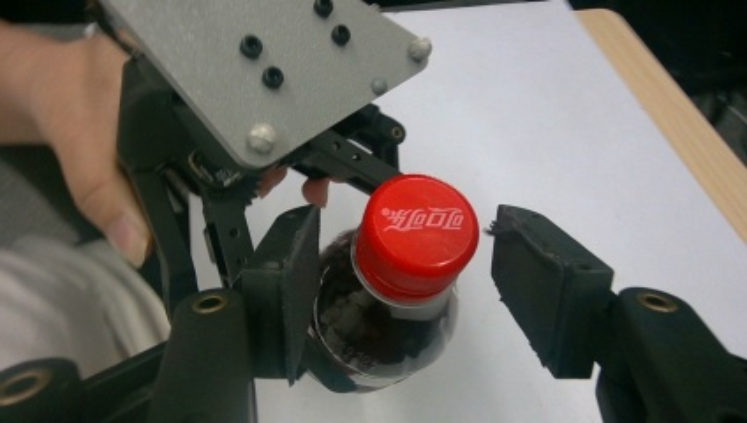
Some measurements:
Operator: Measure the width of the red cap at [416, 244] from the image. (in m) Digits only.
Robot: 0.03
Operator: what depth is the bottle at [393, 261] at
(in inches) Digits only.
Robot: 4
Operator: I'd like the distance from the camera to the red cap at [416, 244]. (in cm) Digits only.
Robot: 10
